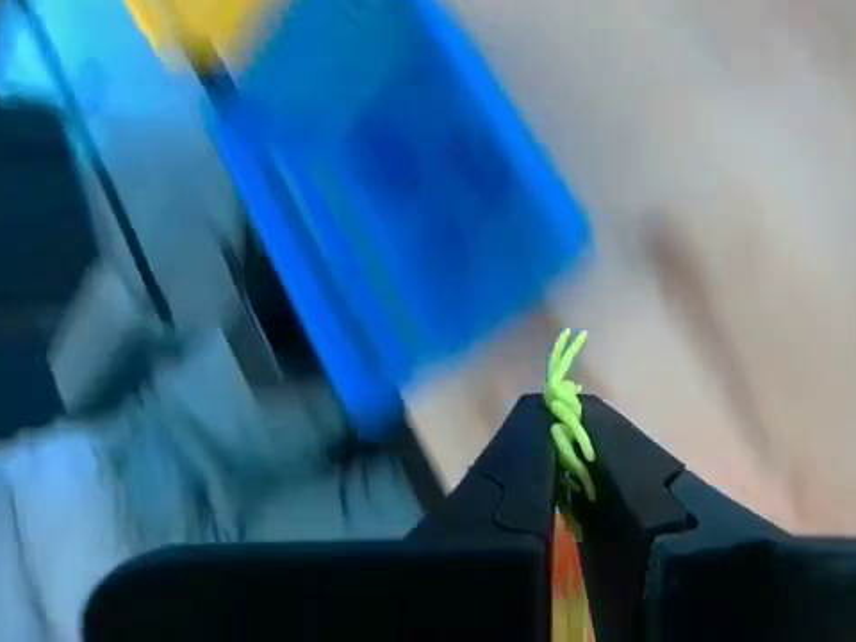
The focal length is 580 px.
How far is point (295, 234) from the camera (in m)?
0.244
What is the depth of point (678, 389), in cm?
21.2
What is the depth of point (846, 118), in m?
0.176
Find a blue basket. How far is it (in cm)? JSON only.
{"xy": [418, 216], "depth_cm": 26.5}
